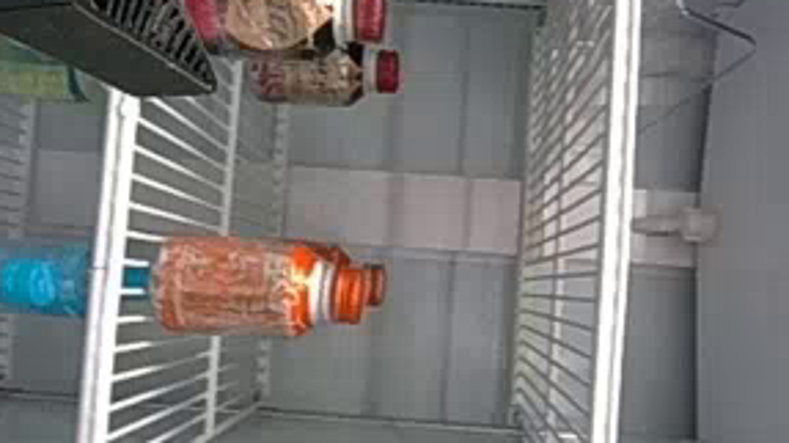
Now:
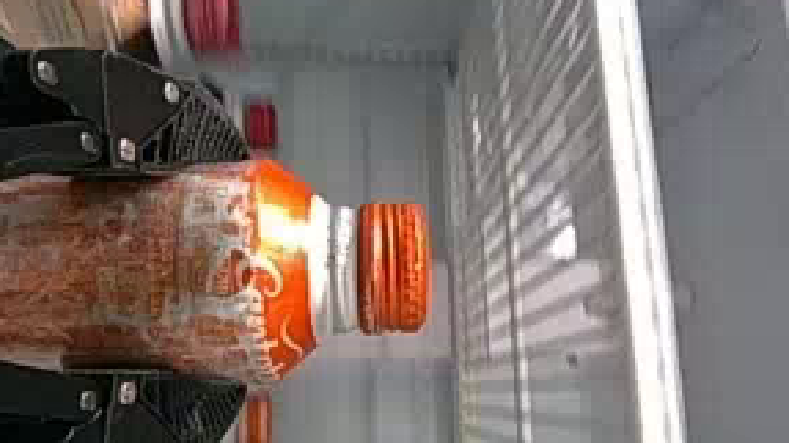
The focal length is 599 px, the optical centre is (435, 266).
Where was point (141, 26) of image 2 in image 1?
[328, 26]
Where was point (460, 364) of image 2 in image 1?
[522, 261]
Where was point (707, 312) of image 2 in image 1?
[726, 237]
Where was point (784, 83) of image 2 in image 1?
out of view
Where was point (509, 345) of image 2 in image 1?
[554, 248]
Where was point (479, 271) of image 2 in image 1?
[543, 190]
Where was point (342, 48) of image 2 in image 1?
out of view
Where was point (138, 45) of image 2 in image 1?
[325, 38]
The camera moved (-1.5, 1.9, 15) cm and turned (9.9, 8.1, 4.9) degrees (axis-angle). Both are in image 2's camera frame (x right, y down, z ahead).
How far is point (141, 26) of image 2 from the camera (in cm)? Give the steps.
In image 1: (328, 26)
Lens distortion: small
Corrected for the turn = (328, 26) rotated by (-9.9, -8.1, -4.9) degrees = (230, 146)
Shift in y = 146 - 26 = 120 px
Pixels from centre = 146 - 266 = -120 px
Depth = (focal length * move down - pixels from centre * move ahead) / shift = (599 * 1.9 - (-120) * 15) / 120 = (1138.1 - (-1800)) / 120 = 2938.1 / 120 = 24.5 cm
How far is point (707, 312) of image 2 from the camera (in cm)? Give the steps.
In image 1: (726, 237)
Lens distortion: small
Corrected for the turn = (726, 237) rotated by (-9.9, -8.1, -4.9) degrees = (629, 320)
Shift in x = 629 - 707 = -78 px
Pixels from centre = 629 - 435 = 194 px
Depth = (focal length * move right - pixels from centre * move ahead) / shift = (599 * (-1.5) - 194 * 15) / (-78) = (-898.5 - 2910) / (-78) = -3808.5 / (-78) = 48.8 cm
